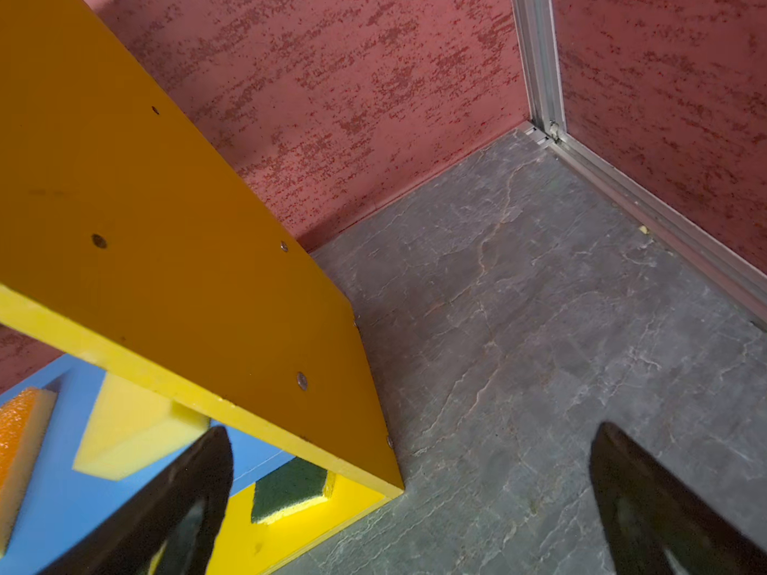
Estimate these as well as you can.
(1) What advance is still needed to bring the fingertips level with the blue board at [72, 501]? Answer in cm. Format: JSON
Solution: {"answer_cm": 7.6}
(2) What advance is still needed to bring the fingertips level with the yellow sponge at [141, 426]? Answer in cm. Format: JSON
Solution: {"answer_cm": 7.7}
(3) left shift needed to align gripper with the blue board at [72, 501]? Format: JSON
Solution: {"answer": true}
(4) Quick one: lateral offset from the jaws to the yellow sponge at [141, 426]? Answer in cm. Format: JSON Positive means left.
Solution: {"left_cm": 15.0}
